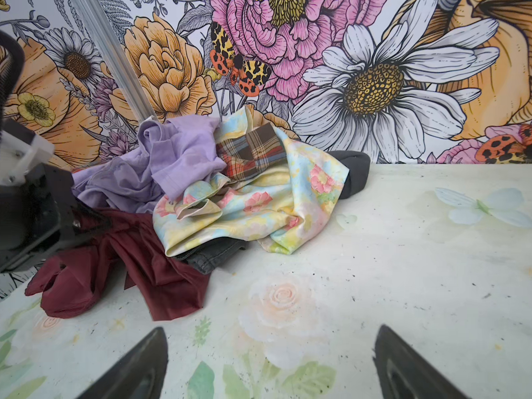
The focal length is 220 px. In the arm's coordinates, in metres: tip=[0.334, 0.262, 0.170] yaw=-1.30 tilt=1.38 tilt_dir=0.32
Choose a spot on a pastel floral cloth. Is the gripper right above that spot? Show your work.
Pastel floral cloth: at (258, 207)
Where the gripper would land: below the picture
Gap right in the picture ≈ -0.042 m
Gap up in the picture ≈ 0.231 m
Picture right, in the arm's axes = (cos(yaw), sin(yaw)) = (cos(-1.30), sin(-1.30)) = (0.267, -0.964)
Picture up, in the arm's axes = (-sin(yaw), cos(yaw)) = (0.964, 0.267)
Move = gap right × picture right + gap up × picture up = -0.042 × (0.267, -0.964) + 0.231 × (0.964, 0.267) = (0.211, 0.102) m
New position = tip + move = (0.334, 0.262) + (0.211, 0.102) = (0.545, 0.364) m
Distance to move = √(0.211² + 0.102²) = 0.234 m
Lined up (within 0.02 m)? 0.234 ≥ 0.02, so no
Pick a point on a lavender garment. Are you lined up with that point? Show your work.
Lavender garment: at (179, 155)
Where the gripper would land: below the picture
Gap right in the picture ≈ -0.172 m
Gap up in the picture ≈ 0.329 m
Picture right, in the arm's axes = (cos(yaw), sin(yaw)) = (cos(-1.30), sin(-1.30)) = (0.267, -0.964)
Picture up, in the arm's axes = (-sin(yaw), cos(yaw)) = (0.964, 0.267)
Move = gap right × picture right + gap up × picture up = -0.172 × (0.267, -0.964) + 0.329 × (0.964, 0.267) = (0.271, 0.254) m
New position = tip + move = (0.334, 0.262) + (0.271, 0.254) = (0.605, 0.516) m
Distance to move = √(0.271² + 0.254²) = 0.371 m
Lined up (within 0.02 m)? 0.371 ≥ 0.02, so no
